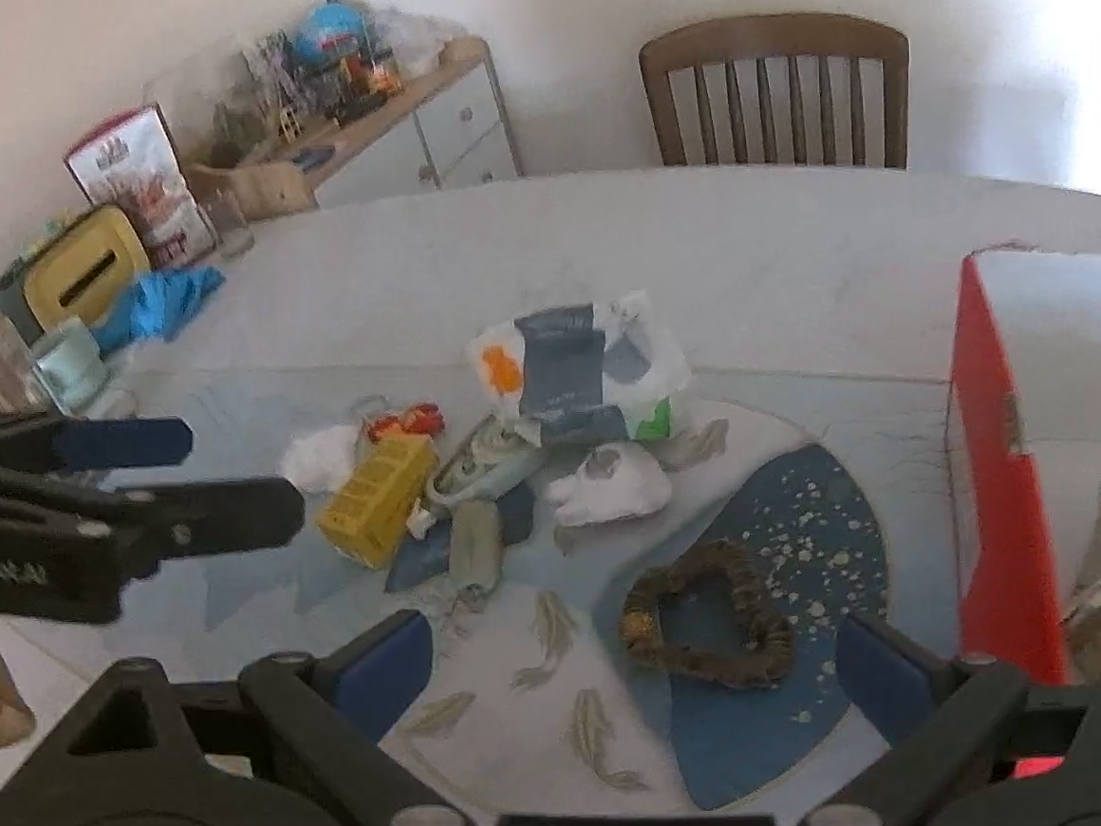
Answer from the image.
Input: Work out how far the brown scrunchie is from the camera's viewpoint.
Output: About 269 millimetres.
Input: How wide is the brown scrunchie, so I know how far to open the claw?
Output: About 57 millimetres.
